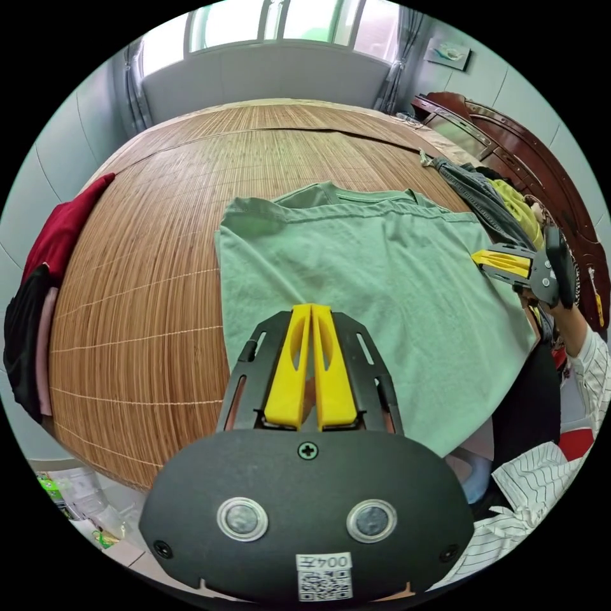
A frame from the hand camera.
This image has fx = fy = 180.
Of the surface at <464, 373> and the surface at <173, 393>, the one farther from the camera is the surface at <464, 373>.
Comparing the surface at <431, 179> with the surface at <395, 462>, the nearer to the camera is the surface at <395, 462>.
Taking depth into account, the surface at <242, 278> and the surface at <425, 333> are 23 cm apart.
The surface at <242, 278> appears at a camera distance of 19 cm.
